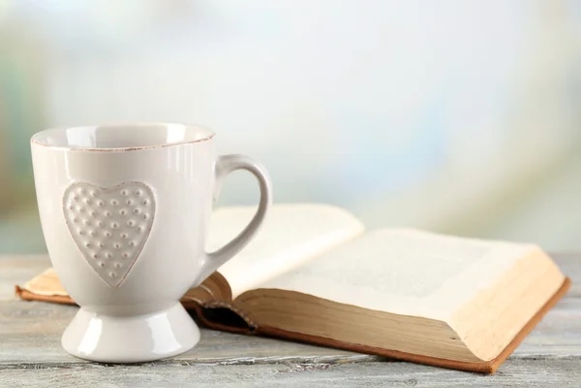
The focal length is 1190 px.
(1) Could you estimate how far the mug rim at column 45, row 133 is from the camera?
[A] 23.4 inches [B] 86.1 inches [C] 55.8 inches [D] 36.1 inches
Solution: A
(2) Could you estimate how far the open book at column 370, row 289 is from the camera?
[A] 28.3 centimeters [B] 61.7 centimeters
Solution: B
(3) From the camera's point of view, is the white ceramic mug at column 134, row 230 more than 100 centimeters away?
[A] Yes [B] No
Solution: B
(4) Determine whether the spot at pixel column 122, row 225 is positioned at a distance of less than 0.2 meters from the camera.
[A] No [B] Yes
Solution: A
